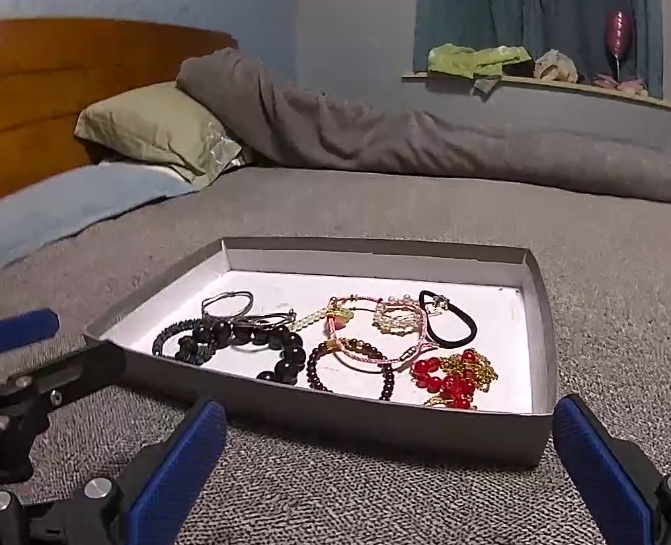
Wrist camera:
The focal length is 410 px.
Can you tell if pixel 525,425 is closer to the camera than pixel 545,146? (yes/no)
yes
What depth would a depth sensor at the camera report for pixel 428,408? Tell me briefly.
15.7 centimetres or so.
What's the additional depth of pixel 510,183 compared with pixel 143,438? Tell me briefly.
Estimated 58.3 centimetres.
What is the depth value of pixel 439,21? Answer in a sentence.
It's about 208.1 centimetres away.
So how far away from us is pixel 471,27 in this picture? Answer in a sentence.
It's about 235.5 centimetres away.
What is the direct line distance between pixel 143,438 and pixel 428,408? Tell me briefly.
Somewhere around 14.5 centimetres.
